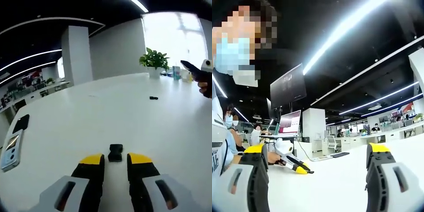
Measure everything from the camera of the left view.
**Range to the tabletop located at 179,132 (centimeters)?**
Estimated at 13.3 centimeters.

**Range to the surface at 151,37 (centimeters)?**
Estimated at 176.0 centimeters.

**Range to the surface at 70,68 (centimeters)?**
Estimated at 259.7 centimeters.

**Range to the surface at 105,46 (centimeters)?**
Estimated at 278.5 centimeters.

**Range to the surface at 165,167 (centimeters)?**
Estimated at 8.3 centimeters.

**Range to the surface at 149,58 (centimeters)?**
Estimated at 89.0 centimeters.

